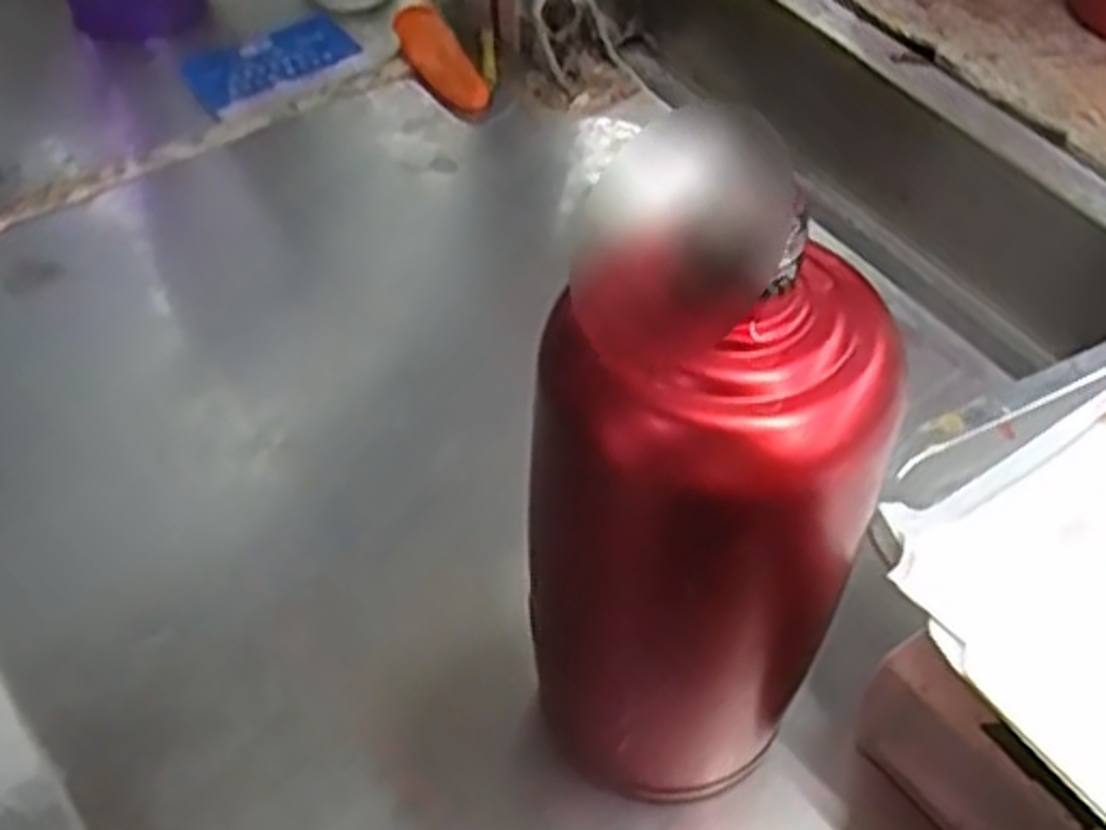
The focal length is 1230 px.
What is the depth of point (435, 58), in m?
0.593
